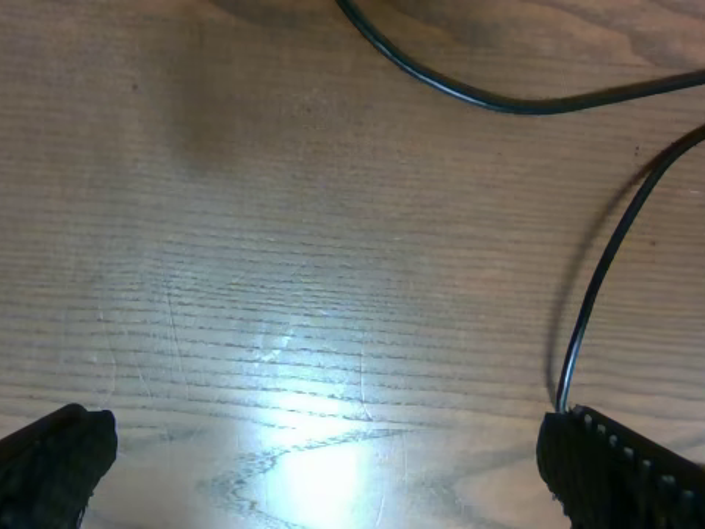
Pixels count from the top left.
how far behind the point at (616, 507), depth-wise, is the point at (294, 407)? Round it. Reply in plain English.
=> 6 inches more distance.
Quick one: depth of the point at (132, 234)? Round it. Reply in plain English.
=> 8 inches from the camera.
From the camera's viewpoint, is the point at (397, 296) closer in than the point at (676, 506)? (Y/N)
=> N
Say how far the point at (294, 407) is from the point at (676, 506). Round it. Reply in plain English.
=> ~7 inches
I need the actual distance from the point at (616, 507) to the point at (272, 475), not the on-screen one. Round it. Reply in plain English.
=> Best guess: 7 inches.
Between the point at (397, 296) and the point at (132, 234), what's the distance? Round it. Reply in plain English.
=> About 5 inches, straight-line.
